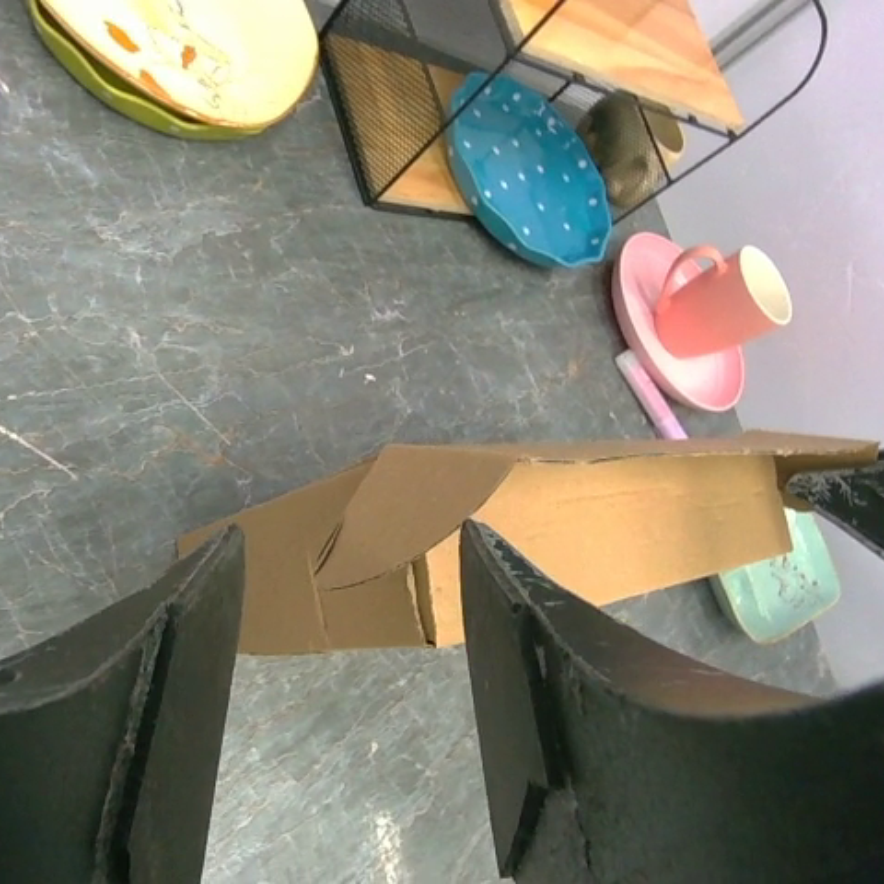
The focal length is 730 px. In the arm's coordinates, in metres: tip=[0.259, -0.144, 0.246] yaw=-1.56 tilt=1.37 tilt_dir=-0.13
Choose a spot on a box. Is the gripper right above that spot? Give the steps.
Box: pixel (350, 553)
Where the gripper would land: (71, 674)
Error right in the picture ~ 0.032 m
Error up in the picture ~ 0.014 m
Picture right, in the arm's axes = (cos(yaw), sin(yaw)) = (cos(-1.56), sin(-1.56)) = (0.011, -1.000)
Picture up, in the arm's axes = (-sin(yaw), cos(yaw)) = (1.000, 0.011)
Move = error right * picture right + error up * picture up = 0.032 * (0.011, -1.000) + 0.014 * (1.000, 0.011) = (0.014, -0.032) m
New position = tip + move = (0.259, -0.144) + (0.014, -0.032) = (0.273, -0.176) m
Distance to move = sqrt(0.014**2 + (-0.032)**2) = 0.035 m
Lined up (within 0.02 m)? 0.035 >= 0.02, so no
